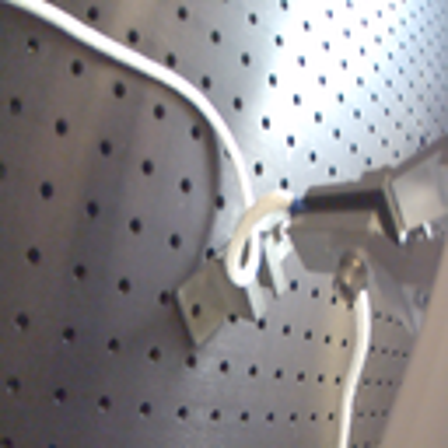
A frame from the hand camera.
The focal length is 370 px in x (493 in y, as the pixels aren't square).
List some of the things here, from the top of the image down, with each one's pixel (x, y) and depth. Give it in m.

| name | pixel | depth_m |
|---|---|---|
| white cable | [85, 36] | 0.164 |
| gray metal bracket | [208, 295] | 0.215 |

